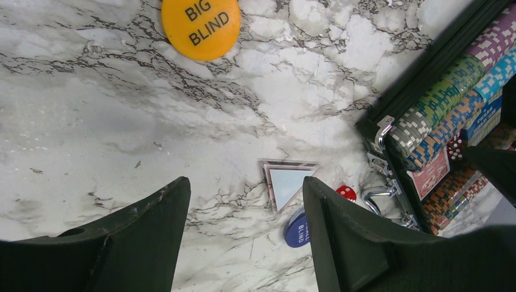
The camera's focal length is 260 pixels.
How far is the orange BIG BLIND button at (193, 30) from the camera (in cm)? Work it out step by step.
Physical span ≈ 4.5 cm
Opposite edges: (165, 30), (238, 30)
Apparent span = 238 − 165 = 73 px
Depth = focal length × physical span / apparent span = 260 × 4.5 / 73 = 16.0 cm
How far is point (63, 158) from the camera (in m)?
0.160
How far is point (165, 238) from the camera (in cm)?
10.6
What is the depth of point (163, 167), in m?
0.194
